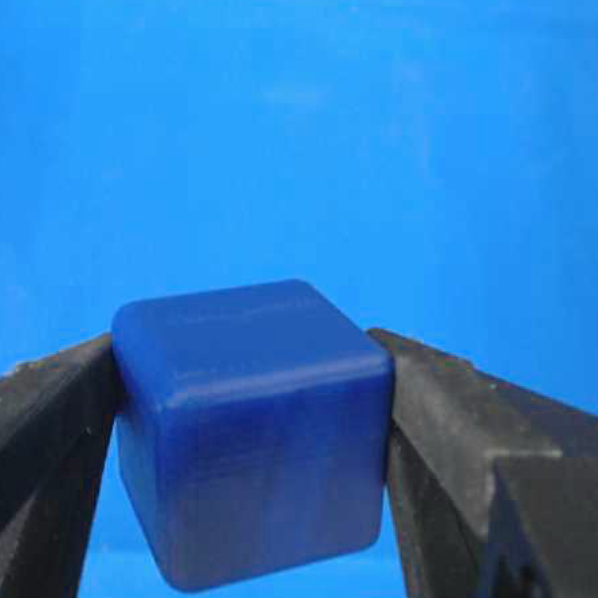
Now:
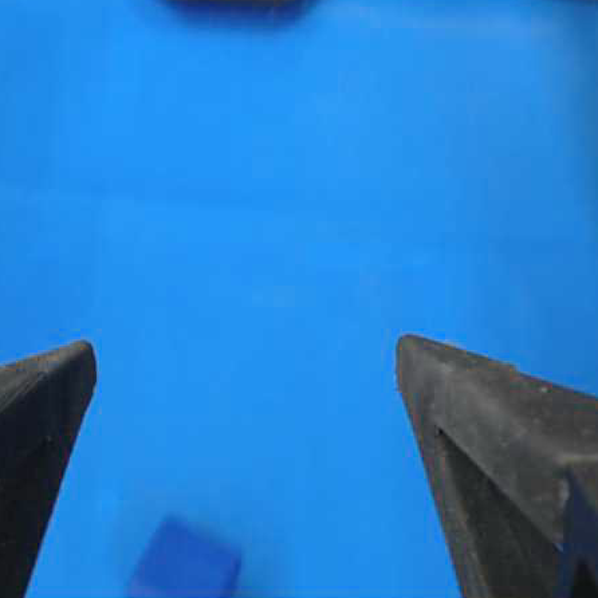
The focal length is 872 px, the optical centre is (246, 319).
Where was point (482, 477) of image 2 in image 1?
on the gripper
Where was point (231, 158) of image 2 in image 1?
out of view
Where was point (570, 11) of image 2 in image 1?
out of view
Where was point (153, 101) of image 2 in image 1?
out of view
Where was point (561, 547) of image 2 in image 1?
on the gripper
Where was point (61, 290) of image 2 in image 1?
[40, 82]
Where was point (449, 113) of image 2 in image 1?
out of view
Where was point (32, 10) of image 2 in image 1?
out of view
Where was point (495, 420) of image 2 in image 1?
on the gripper
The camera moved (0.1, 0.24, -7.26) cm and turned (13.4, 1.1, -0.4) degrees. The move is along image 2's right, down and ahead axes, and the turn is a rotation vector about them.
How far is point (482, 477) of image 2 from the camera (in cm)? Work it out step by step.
In image 1: it moves with the camera, so can't triangulate
Depth by eye ≈ 12.7 cm
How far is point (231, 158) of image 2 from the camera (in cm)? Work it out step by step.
In image 1: out of view, so can't triangulate
Depth by eye ≈ 56.1 cm
